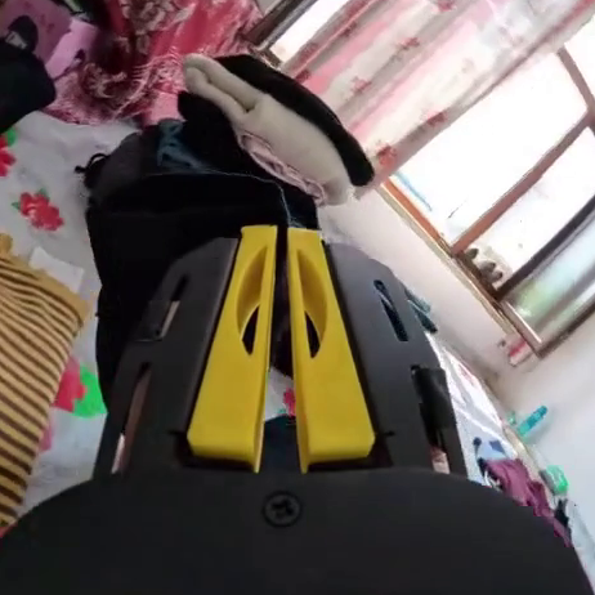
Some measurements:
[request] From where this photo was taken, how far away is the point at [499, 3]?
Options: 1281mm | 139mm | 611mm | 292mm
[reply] 1281mm
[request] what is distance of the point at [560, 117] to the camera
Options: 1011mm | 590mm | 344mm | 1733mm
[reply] 1733mm
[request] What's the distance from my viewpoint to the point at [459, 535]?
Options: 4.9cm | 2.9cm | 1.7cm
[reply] 4.9cm
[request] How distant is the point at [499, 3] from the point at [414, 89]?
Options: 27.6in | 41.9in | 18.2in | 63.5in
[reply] 27.6in
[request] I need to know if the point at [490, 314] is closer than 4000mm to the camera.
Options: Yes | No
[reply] Yes
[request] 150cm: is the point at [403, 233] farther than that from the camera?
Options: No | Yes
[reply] Yes
